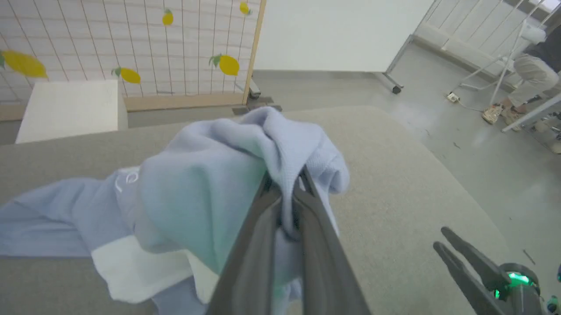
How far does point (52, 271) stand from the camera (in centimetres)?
19.4

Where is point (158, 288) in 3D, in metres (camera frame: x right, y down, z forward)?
(-0.122, 0.142, 0.210)

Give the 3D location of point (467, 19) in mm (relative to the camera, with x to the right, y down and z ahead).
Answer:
(2163, -1485, 2329)

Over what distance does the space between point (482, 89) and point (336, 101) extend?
202.3 centimetres

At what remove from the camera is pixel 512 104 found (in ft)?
5.460

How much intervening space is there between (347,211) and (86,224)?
0.340 m

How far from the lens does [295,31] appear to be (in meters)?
1.046

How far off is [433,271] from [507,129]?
2.194 m

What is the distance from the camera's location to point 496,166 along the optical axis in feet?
4.261

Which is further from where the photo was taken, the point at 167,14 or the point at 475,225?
the point at 167,14

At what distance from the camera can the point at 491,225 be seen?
43.1cm

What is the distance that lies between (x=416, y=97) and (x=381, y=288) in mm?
1691

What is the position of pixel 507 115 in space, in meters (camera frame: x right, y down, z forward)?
(1.933, -0.283, 1.715)

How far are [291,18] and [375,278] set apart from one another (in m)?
1.056

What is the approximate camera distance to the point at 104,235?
224 mm

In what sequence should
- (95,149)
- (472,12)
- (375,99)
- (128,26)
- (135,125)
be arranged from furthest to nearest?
(472,12) → (375,99) → (135,125) → (128,26) → (95,149)

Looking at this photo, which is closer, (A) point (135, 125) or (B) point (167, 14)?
(B) point (167, 14)

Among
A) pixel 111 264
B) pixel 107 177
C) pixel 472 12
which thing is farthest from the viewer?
pixel 472 12

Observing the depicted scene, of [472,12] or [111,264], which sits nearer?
[111,264]

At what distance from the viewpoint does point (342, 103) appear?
49.88 inches

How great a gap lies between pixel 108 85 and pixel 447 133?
5.939ft

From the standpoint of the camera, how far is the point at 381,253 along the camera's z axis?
31.1cm

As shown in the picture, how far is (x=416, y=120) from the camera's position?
54.40 inches
